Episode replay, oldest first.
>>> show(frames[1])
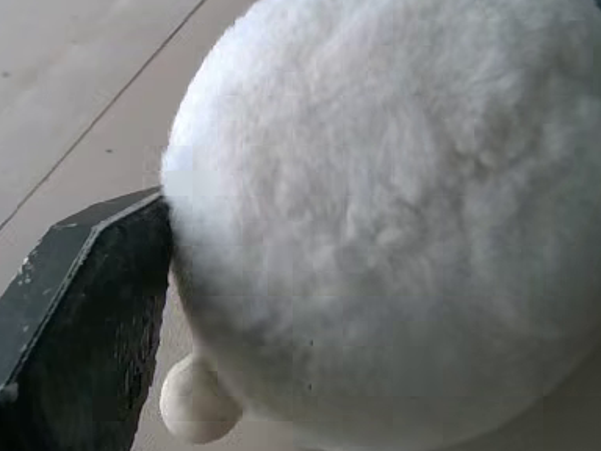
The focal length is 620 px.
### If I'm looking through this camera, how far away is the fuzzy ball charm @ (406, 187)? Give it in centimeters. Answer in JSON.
{"answer_cm": 7.1}

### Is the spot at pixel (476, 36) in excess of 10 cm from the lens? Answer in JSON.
{"answer": false}

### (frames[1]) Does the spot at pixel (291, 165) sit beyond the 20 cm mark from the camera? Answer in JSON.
{"answer": false}

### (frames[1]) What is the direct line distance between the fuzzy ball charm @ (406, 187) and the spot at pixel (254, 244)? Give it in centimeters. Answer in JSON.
{"answer_cm": 2.0}

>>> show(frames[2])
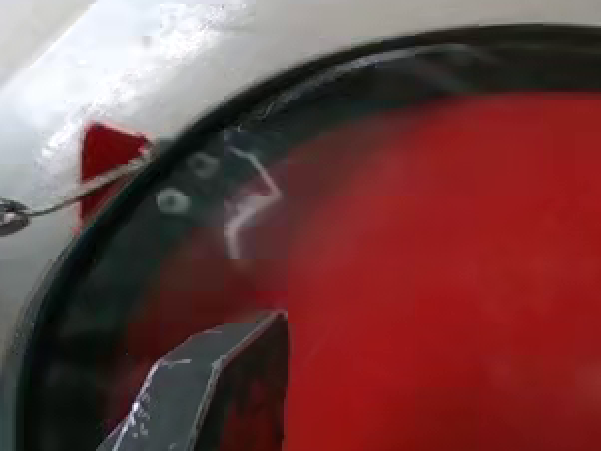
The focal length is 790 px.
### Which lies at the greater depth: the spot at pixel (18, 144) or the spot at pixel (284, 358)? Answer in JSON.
{"answer": "spot at pixel (18, 144)"}

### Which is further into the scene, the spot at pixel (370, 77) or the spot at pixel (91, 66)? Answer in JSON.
{"answer": "spot at pixel (91, 66)"}

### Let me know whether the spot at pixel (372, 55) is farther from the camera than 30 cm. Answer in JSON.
{"answer": false}

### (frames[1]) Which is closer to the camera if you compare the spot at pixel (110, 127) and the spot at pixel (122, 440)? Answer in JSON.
{"answer": "spot at pixel (122, 440)"}

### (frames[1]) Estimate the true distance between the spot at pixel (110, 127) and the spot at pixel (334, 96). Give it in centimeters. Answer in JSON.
{"answer_cm": 8.4}

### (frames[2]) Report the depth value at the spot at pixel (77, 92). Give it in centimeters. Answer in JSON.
{"answer_cm": 19.7}

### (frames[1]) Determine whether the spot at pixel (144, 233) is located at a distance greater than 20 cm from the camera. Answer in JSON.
{"answer": false}

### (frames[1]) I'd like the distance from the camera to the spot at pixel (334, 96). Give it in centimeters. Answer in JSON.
{"answer_cm": 7.4}

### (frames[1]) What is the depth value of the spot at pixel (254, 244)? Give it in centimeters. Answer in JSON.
{"answer_cm": 7.8}

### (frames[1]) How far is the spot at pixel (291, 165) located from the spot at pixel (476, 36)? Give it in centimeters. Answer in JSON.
{"answer_cm": 2.7}

